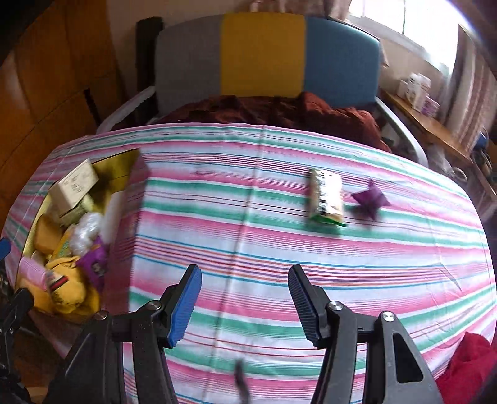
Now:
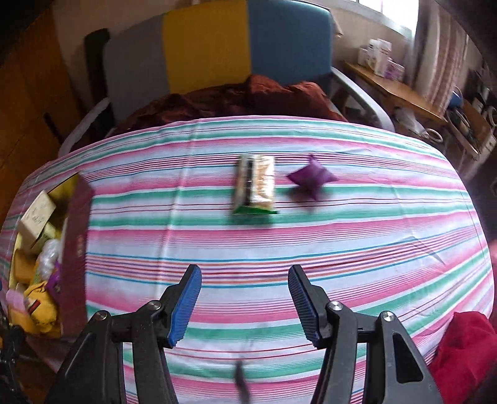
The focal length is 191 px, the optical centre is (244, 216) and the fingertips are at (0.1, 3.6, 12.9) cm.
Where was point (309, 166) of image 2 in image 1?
[371, 190]
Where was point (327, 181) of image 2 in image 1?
[383, 205]
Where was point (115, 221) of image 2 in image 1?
[179, 207]
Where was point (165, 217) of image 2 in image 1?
[240, 212]
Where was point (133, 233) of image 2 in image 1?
[201, 223]
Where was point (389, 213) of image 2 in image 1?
[424, 240]
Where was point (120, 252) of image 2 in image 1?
[184, 240]
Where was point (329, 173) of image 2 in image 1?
[385, 198]
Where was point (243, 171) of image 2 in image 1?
[316, 184]
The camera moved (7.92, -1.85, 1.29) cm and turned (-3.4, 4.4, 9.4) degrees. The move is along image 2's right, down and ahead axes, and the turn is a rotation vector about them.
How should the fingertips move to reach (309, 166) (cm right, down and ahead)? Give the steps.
Same point in image 1: (371, 190)
Lens distortion: too large to triangulate
Depth ≈ 24.3 cm
Right of the camera ≈ 8.9 cm
Down from the camera ≈ -6.8 cm
From the fingertips = (right, down, depth) − fingertips = (8.9, -6.8, 24.3) − (0.1, 3.6, 12.9) = (8.8, -10.4, 11.4) cm
If I closed now, would that point be between the fingertips? no
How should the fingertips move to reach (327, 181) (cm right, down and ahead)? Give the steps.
Same point in image 1: (383, 205)
Lens distortion: too large to triangulate
Depth ≈ 24.5 cm
Right of the camera ≈ 11.6 cm
Down from the camera ≈ -4.8 cm
From the fingertips = (right, down, depth) − fingertips = (11.6, -4.8, 24.5) − (0.1, 3.6, 12.9) = (11.5, -8.4, 11.6) cm
If I closed now, would that point be between the fingertips? no
